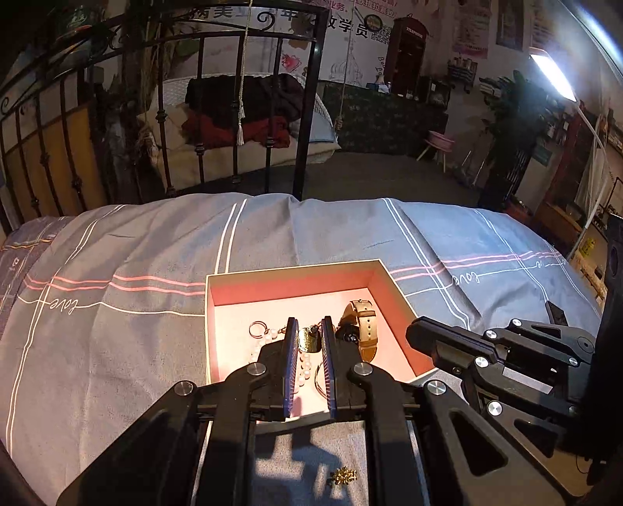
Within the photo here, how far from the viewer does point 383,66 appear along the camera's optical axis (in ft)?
6.686

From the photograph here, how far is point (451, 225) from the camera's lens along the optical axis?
45.0 centimetres

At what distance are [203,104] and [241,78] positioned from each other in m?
0.719

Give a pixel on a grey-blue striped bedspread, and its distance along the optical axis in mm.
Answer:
[116,331], 187 mm

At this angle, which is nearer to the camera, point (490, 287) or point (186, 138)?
point (490, 287)

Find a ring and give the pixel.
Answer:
(256,329)

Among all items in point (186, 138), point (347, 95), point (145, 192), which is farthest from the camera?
point (347, 95)

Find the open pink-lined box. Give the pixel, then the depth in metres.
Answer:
(296, 271), 0.250 metres

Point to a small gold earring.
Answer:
[309, 339]

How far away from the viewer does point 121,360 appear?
0.544 ft

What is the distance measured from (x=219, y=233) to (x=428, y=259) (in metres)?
0.329

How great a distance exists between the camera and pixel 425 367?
0.662ft

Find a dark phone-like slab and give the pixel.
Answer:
[555,311]

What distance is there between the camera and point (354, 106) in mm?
1943

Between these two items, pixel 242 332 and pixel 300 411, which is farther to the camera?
pixel 242 332

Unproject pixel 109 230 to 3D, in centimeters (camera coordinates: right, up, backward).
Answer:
(-33.8, 5.4, -29.2)

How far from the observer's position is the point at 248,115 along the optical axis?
1.135 m

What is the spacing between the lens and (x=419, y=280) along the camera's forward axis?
32.3cm

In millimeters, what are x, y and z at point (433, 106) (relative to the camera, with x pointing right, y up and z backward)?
(1548, 1971, -2265)

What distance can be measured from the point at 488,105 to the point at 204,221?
3199 mm

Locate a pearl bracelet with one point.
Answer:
(303, 368)

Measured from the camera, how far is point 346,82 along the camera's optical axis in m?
2.090

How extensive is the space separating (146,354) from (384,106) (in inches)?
106.50
